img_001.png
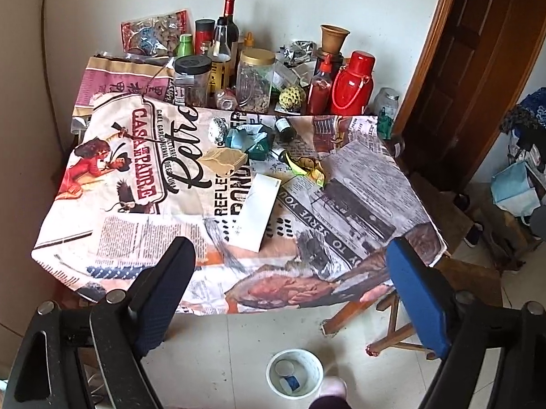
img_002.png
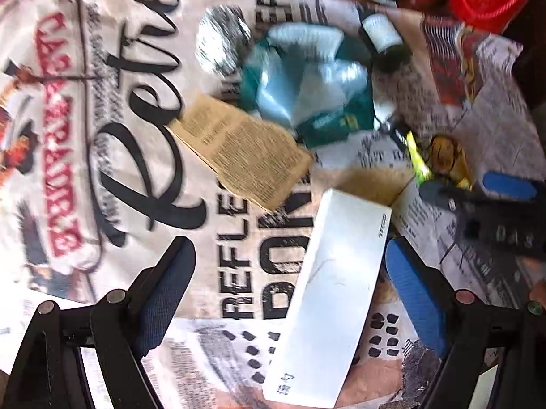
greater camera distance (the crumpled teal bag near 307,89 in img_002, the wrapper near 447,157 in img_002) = the wrapper
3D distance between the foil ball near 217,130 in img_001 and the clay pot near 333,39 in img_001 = 16 inches
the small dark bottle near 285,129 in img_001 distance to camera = 25 inches
